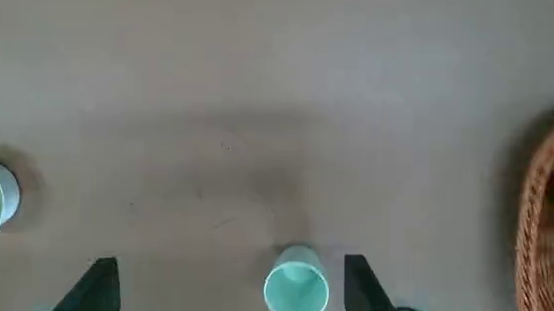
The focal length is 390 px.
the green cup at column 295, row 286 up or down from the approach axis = down
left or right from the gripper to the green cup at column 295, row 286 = right
